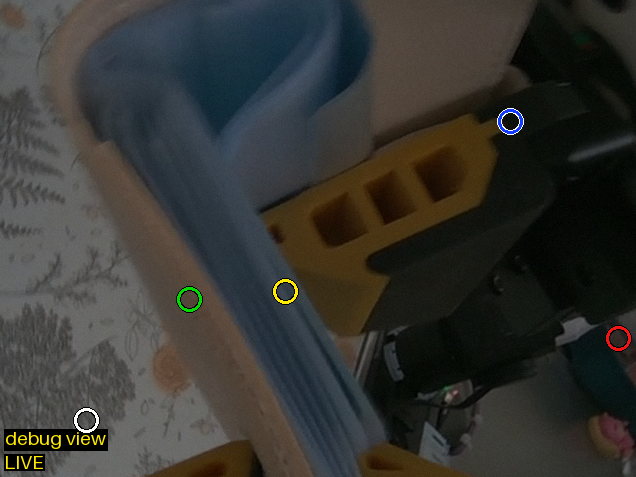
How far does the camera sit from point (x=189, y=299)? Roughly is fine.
67 millimeters

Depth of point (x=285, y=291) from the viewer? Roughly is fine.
75 millimeters

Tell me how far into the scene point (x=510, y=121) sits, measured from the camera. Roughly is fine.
118 millimeters

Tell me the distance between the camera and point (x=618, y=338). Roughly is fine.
799 millimeters

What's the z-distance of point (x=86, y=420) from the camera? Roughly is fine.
301 millimeters

